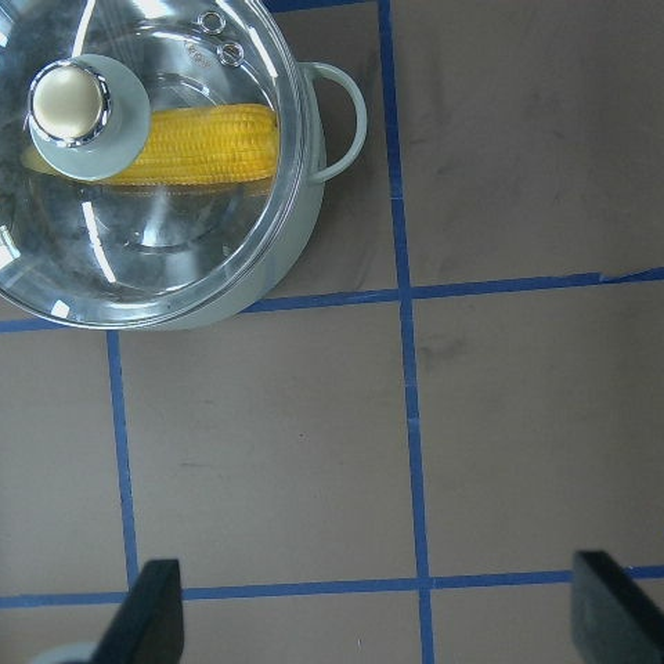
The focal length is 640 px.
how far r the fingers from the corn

33.2 centimetres

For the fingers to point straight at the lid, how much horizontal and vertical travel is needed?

22.3 centimetres left, 9.8 centimetres up

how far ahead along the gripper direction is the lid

26.9 centimetres

